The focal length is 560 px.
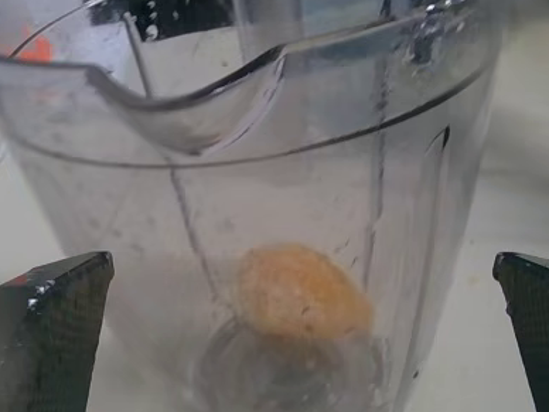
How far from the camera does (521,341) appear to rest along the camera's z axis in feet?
0.305

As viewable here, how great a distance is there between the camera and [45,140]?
3.74 inches

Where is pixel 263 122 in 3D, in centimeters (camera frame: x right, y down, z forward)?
(-0.2, -1.2, 8.4)

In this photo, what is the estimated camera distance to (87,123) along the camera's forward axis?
0.086 m

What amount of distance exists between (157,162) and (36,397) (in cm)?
4.0

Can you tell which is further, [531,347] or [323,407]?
[323,407]

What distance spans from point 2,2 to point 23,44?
11 mm

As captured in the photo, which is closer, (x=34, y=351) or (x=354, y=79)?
(x=34, y=351)

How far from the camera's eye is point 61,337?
0.073 metres

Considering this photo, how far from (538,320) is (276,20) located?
13.6 cm

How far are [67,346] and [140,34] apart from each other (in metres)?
0.131

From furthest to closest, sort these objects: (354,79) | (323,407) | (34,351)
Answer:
(323,407) > (354,79) > (34,351)

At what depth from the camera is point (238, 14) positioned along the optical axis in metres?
0.192

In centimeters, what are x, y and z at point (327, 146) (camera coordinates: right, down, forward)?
(0.9, -1.0, 9.2)

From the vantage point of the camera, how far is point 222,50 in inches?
7.70

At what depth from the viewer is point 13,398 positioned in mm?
60

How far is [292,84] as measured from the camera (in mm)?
81

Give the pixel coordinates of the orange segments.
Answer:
(299, 290)
